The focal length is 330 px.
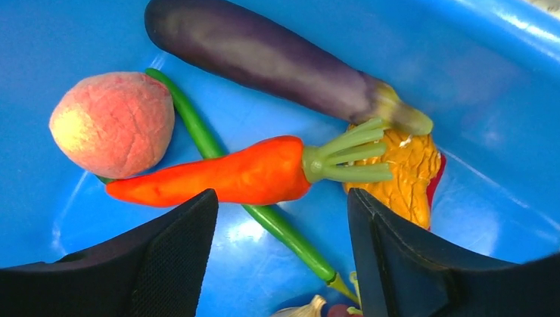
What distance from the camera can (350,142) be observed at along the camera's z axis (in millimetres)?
186

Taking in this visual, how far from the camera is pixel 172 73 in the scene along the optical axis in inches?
10.35

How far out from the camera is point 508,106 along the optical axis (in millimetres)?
141

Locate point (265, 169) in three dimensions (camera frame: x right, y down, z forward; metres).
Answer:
(-0.008, 0.007, 0.191)

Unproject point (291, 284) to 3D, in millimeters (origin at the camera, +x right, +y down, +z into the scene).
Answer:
(9, 92, 240)

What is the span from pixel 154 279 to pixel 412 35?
0.135m

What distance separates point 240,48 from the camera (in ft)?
0.682

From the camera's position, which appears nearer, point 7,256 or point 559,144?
point 559,144

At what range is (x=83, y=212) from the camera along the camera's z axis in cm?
27.6

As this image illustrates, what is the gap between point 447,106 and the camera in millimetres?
176

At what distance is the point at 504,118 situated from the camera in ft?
0.497

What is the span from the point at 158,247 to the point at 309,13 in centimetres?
14.6

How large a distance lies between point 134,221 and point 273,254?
116 mm

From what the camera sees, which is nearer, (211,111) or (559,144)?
(559,144)

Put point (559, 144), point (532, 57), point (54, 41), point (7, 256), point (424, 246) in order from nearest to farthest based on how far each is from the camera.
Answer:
point (424, 246) → point (532, 57) → point (559, 144) → point (54, 41) → point (7, 256)

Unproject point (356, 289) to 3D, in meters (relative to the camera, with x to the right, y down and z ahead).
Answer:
(0.050, 0.085, 0.212)

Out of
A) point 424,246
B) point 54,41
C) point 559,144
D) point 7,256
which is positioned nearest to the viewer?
point 424,246

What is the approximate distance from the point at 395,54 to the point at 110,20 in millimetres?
184

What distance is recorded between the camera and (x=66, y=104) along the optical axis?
0.204 metres

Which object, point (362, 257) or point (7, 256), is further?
point (7, 256)

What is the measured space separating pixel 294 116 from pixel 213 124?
0.209ft

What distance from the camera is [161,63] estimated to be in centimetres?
26.5

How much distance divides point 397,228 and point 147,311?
70mm
